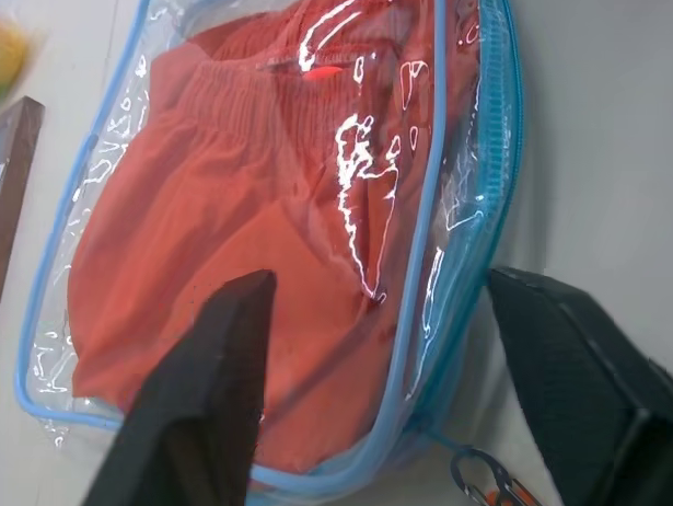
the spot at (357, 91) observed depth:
13.7 cm
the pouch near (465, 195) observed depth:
10.9 cm
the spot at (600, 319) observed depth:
6.9 cm
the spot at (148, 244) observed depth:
16.9 cm
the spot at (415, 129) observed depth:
12.3 cm
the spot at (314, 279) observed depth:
12.0 cm
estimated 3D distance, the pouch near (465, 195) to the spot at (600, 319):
4.9 cm
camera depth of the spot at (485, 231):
10.5 cm
